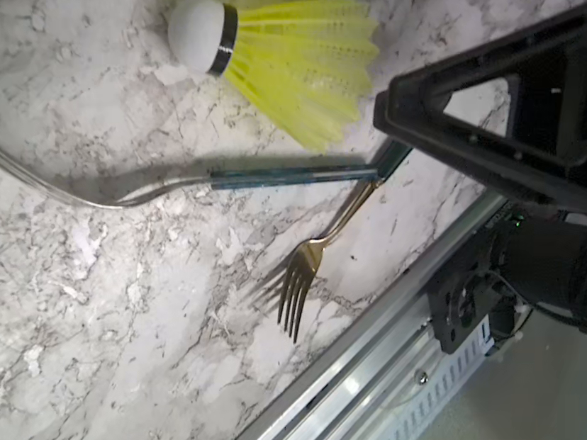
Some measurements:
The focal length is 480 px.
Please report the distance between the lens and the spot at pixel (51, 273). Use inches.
~7.0 in.
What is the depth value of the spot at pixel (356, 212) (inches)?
~11.8 in.
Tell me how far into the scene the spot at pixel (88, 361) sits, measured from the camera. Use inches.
~7.7 in.
